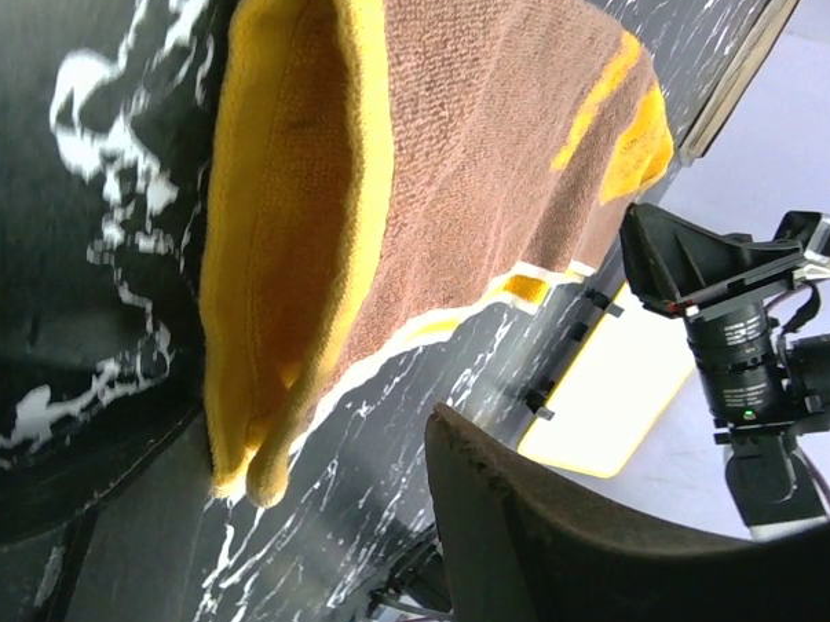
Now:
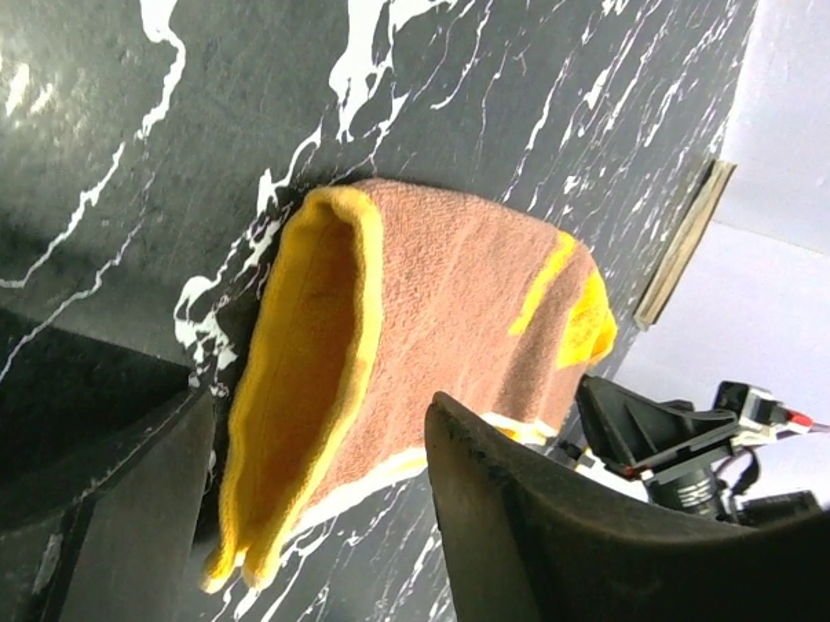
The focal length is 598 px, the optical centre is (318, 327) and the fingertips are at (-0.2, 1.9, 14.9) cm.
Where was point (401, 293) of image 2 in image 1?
[420, 112]
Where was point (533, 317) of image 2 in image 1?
[579, 147]
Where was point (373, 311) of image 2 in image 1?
[379, 140]
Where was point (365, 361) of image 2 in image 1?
[373, 216]
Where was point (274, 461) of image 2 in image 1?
[269, 344]
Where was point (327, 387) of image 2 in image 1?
[326, 249]
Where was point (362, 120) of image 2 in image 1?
out of view
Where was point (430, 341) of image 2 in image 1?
[458, 180]
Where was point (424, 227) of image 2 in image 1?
[450, 9]
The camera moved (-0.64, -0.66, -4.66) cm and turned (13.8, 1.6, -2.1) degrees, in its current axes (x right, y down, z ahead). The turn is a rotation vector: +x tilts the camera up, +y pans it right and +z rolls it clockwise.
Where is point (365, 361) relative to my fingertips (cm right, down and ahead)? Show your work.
In image 1: (373, 216)
Lens distortion: small
Without the rotation = (373, 216) rotated by (-13.8, -1.6, 2.1) degrees = (357, 363)
Shift in x = 357 − 365 = -8 px, too small to triangulate
Depth ≈ 15.9 cm
Right of the camera = (x − centre x) × depth / focal length = (365 − 318) × 15.9 / 598 = 1.2 cm
Down from the camera = (y − centre y) × depth / focal length = (361 − 327) × 15.9 / 598 = 0.9 cm
Offset = (right, down, depth) − fingertips = (1.2, 0.9, 15.9) − (-0.2, 1.9, 14.9) = (1.4, -1.0, 1.0) cm
Is that point where the fingertips would close? maybe
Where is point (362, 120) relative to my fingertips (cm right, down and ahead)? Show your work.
In image 1: out of view, so can't triangulate
Depth ≈ 15.2 cm
Right of the camera = (x − centre x) × depth / focal length = (362 − 318) × 15.2 / 598 = 1.1 cm
Down from the camera = (y − centre y) × depth / focal length = (120 − 327) × 15.2 / 598 = -5.3 cm
Offset = (right, down, depth) − fingertips = (1.1, -5.3, 15.2) − (-0.2, 1.9, 14.9) = (1.3, -7.2, 0.3) cm
Is that point where the fingertips would close? no
